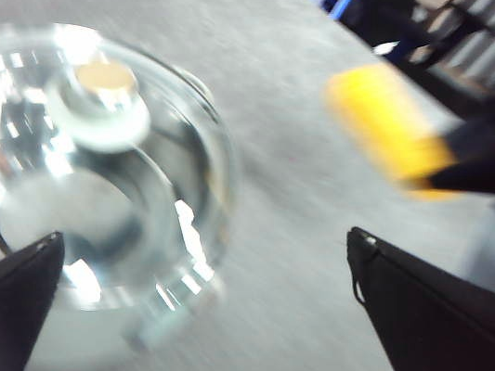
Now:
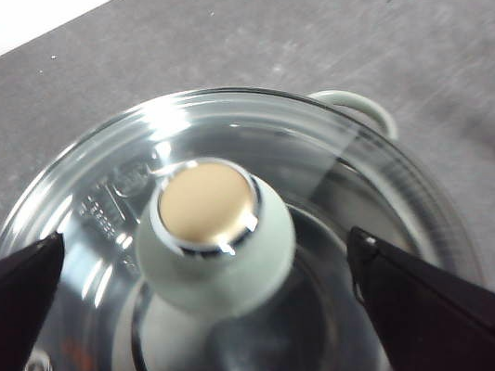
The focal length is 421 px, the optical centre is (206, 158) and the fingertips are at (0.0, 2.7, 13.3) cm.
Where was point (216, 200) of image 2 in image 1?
[110, 79]
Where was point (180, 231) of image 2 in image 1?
[86, 85]
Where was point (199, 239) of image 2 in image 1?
[96, 93]
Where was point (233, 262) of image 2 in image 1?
[108, 117]
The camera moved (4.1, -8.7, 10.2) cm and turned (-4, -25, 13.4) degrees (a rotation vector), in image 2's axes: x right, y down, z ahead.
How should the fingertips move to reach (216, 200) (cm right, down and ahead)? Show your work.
Same point in image 1: (110, 79)
Lens distortion: small
Without the rotation = (110, 79) rotated by (4, 25, -13.4) degrees = (276, 52)
Parallax in y = 52 − 200 = -148 px
Pixels from centre = 52 − 158 = -106 px
Depth = (focal length × move down − pixels from centre × move ahead) / parallax = (421 × (-8.7) − (-106) × 10.2) / (-148) = (-3662.7 − (-1081.2)) / (-148) = -2581.5 / (-148) = 17.4 cm
Right of the camera = (x − centre x) × depth / focal length = (216 − 206) × 17.4 / 421 = 0.4 cm
Down from the camera = (y − centre y) × depth / focal length = (200 − 158) × 17.4 / 421 = 1.7 cm
From the fingertips = (right, down, depth) − fingertips = (0.4, 1.7, 17.4) − (0.0, 2.7, 13.3) = (0.4, -1.0, 4.1) cm
Would the fingertips close on that exact spot? no
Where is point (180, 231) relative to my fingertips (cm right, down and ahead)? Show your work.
Same point in image 1: (86, 85)
Lens distortion: small
Without the rotation = (86, 85) rotated by (4, 25, -13.4) degrees = (255, 65)
Parallax in y = 65 − 231 = -166 px
Pixels from centre = 65 − 158 = -93 px
Depth = (focal length × move down − pixels from centre × move ahead) / parallax = (421 × (-8.7) − (-93) × 10.2) / (-166) = (-3662.7 − (-948.6)) / (-166) = -2714.1 / (-166) = 16.3 cm
Right of the camera = (x − centre x) × depth / focal length = (180 − 206) × 16.3 / 421 = -1.0 cm
Down from the camera = (y − centre y) × depth / focal length = (231 − 158) × 16.3 / 421 = 2.8 cm
From the fingertips = (right, down, depth) − fingertips = (-1.0, 2.8, 16.3) − (0.0, 2.7, 13.3) = (-1.0, 0.1, 3.0) cm
Would the fingertips close on that exact spot? no
